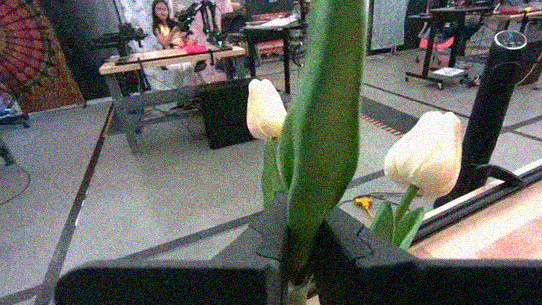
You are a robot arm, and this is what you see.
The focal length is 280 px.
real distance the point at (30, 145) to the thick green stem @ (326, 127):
401 cm
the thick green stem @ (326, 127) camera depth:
6 cm
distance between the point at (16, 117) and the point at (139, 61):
258 cm
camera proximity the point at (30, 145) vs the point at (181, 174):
the point at (181, 174)
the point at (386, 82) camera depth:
406 cm
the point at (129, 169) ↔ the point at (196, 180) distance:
71 cm
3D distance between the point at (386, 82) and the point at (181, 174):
327 cm
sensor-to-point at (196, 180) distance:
215 cm
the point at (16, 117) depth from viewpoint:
353 cm
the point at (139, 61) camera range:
226 cm
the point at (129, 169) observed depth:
239 cm
